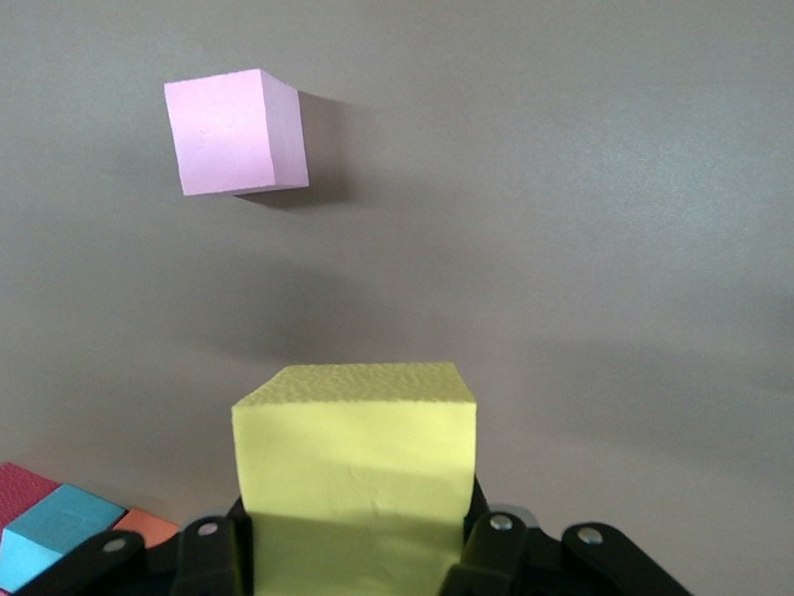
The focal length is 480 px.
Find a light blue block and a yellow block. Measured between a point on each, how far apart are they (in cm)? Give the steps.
Light blue block: pixel (72, 514), depth ≈ 39.7 cm
Yellow block: pixel (356, 452), depth ≈ 11.2 cm
Offset across the image ≈ 30.0 cm
Depth offset = 39.7 − 11.2 = 28.5 cm
Distance = √(offset across the image² + depth offset²) = √(30.0² + 28.5²) = 41.4 cm
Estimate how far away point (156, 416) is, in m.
0.39
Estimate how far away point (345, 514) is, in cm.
11.4
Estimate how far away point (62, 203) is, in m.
0.36
